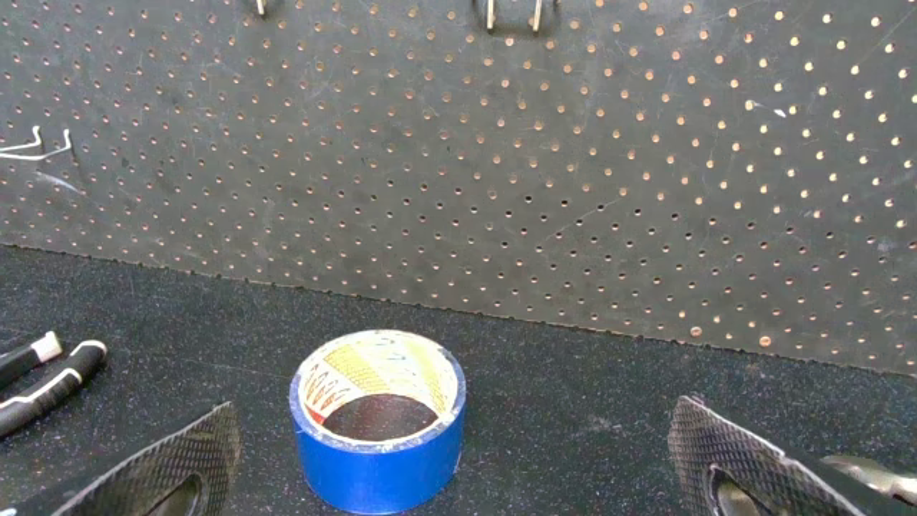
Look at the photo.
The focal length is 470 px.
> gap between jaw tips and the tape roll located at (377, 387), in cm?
20.8 cm.
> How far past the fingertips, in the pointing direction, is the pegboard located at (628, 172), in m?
0.242 m.
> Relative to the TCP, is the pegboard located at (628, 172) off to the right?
Yes.
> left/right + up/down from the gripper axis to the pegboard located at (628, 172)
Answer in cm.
Right by 11.4 cm / down by 2.5 cm.
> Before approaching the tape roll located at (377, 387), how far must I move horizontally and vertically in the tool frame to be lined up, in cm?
Left by 5.3 cm / down by 13.5 cm.
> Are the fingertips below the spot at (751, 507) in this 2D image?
No.
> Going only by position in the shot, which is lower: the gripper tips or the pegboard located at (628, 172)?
The gripper tips.
